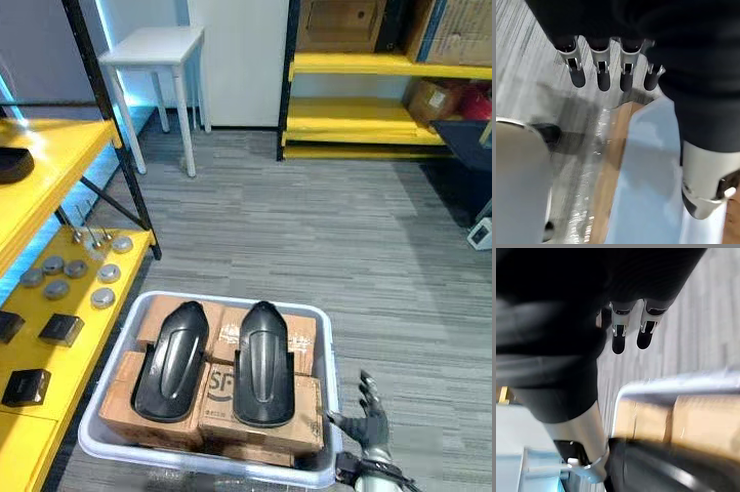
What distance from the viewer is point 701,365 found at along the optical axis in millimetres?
699

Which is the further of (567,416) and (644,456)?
(644,456)

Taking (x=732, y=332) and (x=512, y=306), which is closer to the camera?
(x=512, y=306)

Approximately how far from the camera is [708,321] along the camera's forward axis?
28.22 inches

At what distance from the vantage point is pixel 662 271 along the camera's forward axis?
0.068 meters

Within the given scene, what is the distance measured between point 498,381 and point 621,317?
0.109 m

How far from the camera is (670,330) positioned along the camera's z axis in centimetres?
90.4

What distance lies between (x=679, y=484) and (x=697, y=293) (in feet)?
2.747

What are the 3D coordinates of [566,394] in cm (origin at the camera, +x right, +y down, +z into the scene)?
(-2.5, 1.2, 7.2)

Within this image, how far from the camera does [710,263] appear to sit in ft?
2.502

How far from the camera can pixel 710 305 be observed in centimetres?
72.5

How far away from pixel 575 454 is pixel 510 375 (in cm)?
6.3

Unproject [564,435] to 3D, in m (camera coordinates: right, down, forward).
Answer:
(-0.031, 0.038, 0.085)

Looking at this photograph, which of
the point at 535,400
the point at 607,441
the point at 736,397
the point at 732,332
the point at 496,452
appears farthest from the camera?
the point at 496,452

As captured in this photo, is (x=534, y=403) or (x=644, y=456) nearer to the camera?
(x=534, y=403)

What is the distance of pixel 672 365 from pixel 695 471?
2.179 ft

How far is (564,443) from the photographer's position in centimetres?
8.9

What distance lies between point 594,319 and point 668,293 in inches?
1.98

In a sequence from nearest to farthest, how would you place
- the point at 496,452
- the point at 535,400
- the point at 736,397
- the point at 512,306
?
1. the point at 512,306
2. the point at 535,400
3. the point at 736,397
4. the point at 496,452

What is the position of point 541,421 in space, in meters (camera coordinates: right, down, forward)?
(-0.042, 0.028, 0.079)

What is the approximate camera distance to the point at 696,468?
224 mm

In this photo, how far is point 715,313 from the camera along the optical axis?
692mm

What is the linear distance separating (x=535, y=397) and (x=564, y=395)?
13 mm
